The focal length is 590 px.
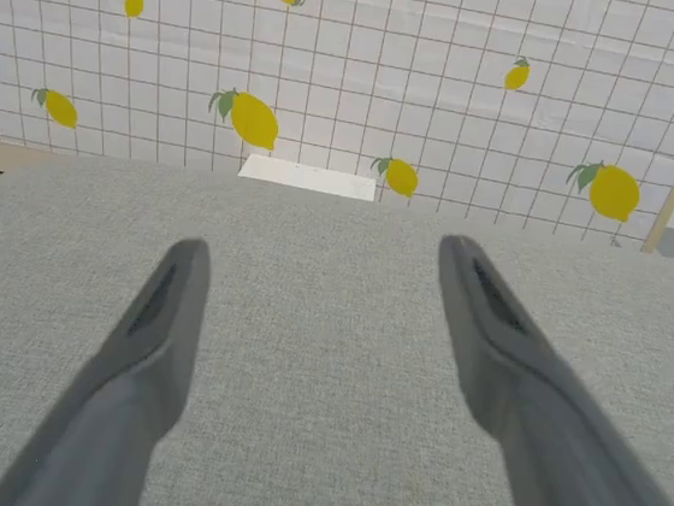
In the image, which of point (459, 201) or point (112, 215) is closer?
point (112, 215)

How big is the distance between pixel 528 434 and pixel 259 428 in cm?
20.2

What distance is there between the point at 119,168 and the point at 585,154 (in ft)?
2.432

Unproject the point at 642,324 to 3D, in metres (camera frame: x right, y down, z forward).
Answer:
(0.185, 0.043, 0.370)

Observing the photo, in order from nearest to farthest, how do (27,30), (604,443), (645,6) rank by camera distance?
1. (604,443)
2. (645,6)
3. (27,30)

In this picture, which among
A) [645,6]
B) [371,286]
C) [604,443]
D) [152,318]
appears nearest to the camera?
[604,443]

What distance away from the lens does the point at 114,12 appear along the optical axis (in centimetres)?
87.5

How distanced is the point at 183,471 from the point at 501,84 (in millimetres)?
797

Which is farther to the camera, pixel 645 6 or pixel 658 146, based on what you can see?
pixel 658 146

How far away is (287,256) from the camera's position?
0.373 metres

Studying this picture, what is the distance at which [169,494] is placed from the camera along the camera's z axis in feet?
0.748

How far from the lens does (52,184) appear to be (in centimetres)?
42.4

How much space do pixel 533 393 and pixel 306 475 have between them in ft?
0.615

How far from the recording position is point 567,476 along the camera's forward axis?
67mm

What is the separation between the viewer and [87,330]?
0.293 metres

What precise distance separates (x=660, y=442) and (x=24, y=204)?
0.405 m

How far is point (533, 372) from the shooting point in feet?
0.256

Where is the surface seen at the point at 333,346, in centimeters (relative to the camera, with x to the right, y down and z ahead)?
(-0.2, 4.7, 30.7)

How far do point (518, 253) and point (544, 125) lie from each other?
55.9cm

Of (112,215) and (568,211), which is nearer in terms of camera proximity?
(112,215)

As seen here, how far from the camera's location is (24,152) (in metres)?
1.018

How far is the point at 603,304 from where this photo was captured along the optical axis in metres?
0.385

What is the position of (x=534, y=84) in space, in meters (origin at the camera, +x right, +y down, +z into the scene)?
(0.295, -0.254, 0.882)
